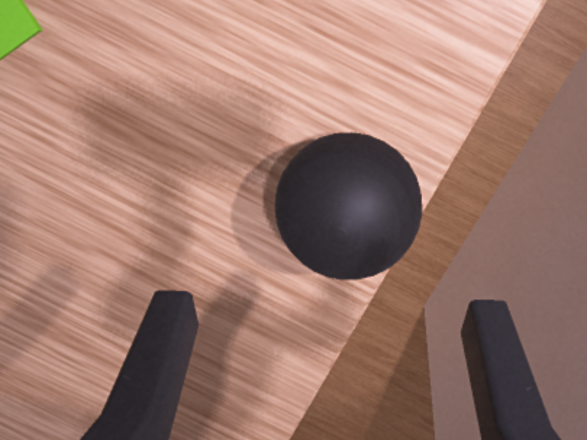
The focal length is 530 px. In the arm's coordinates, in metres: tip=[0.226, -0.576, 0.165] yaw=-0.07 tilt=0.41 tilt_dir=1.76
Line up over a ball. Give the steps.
Ball: at (348, 206)
Spot straight below the gripper: (356, 204)
Error right in the image ≈ -0.002 m
Error up in the image ≈ -0.001 m
Image right, in the arm's axes = (cos(yaw), sin(yaw)) = (cos(-0.07), sin(-0.07)) = (0.998, -0.070)
Image up, in the arm's axes = (-sin(yaw), cos(yaw)) = (0.070, 0.998)
Move = error right × image right + error up × image up = -0.002 × (0.998, -0.070) + (-0.001) × (0.070, 0.998) = (-0.002, -0.001) m
Goal = tip + move = (0.226, -0.576) + (-0.002, -0.001) = (0.224, -0.577) m
Distance to move = √((-0.002)² + (-0.001)²) = 0.002 m
Lined up before the move (within 0.02 m)? 0.002 < 0.02, so yes
